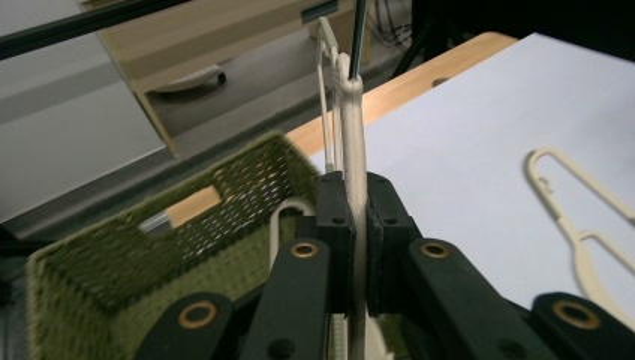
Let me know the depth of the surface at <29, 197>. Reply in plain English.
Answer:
Roughly 124cm.
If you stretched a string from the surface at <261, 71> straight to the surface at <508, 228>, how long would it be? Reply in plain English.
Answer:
Roughly 178cm.
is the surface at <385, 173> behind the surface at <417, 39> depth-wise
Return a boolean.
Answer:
False
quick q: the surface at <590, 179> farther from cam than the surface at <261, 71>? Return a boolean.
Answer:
False
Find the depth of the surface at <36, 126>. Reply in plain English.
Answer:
112cm from the camera.
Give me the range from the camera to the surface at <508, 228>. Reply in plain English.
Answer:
The depth is 38cm.
